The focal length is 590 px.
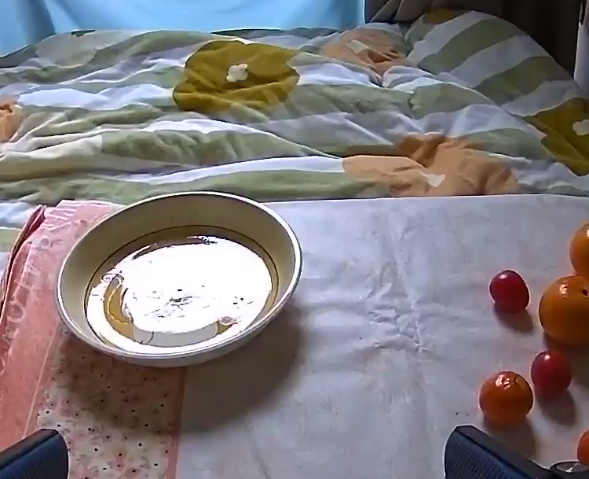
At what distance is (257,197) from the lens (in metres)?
0.892

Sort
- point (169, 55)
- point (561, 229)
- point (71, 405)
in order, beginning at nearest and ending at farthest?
point (71, 405) < point (561, 229) < point (169, 55)

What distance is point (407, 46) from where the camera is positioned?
138.7 cm

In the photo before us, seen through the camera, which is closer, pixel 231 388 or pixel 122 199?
pixel 231 388

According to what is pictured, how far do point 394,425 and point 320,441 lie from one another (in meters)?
0.052

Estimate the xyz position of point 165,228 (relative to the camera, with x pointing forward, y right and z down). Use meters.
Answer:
(0.535, -0.119, -0.011)

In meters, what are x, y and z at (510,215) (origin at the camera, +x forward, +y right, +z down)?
(0.560, 0.216, -0.027)

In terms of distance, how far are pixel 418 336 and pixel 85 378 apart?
256 millimetres

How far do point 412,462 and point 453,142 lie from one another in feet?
2.428

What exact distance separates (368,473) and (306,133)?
75.4 cm

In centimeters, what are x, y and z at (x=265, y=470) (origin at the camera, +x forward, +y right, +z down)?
(35.3, -1.8, 14.7)

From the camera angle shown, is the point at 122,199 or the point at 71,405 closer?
the point at 71,405

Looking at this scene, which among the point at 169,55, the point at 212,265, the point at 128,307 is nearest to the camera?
the point at 128,307

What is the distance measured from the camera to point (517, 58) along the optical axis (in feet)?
3.911

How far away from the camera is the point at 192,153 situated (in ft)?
3.273

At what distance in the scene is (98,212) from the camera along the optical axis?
598 millimetres

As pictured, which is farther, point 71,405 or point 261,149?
point 261,149

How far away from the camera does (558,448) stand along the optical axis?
35.7cm

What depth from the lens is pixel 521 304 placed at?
1.481 ft

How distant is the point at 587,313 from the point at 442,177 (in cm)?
54.0

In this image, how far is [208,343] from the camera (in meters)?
0.425

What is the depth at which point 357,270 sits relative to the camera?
49.9 cm

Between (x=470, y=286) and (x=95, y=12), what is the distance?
1510 millimetres
